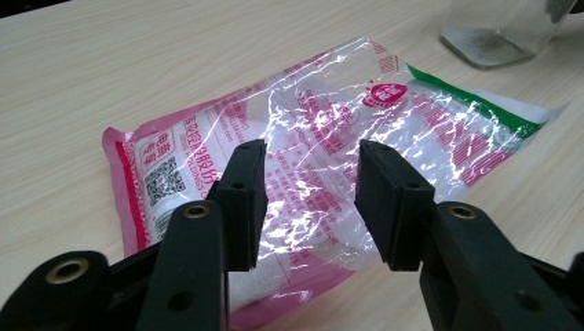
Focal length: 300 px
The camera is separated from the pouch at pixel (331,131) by 6.8 inches.
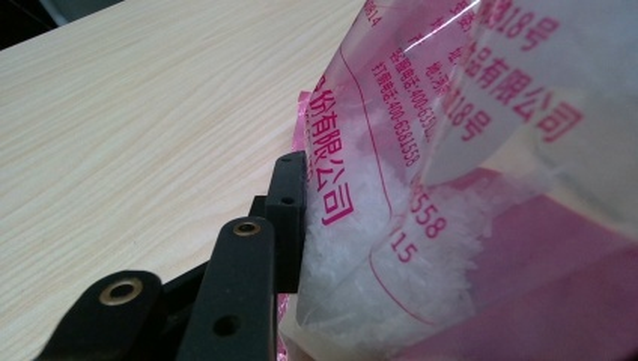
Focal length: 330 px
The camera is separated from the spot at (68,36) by 13.0 inches.
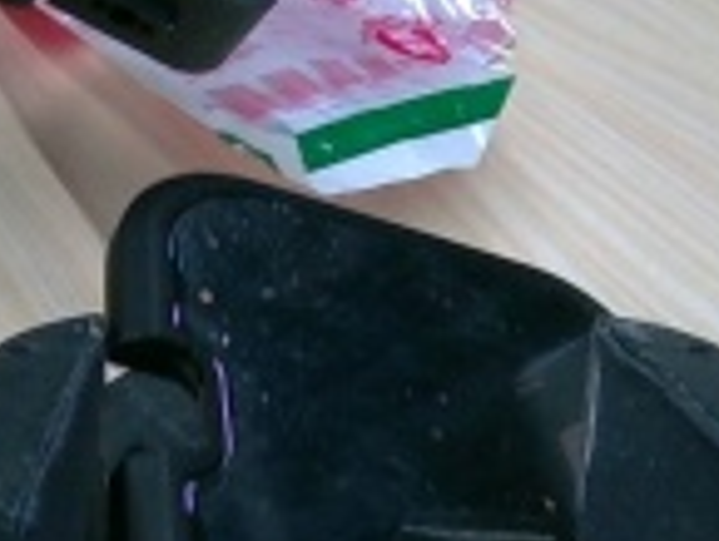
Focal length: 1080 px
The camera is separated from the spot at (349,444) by 4.6 inches.
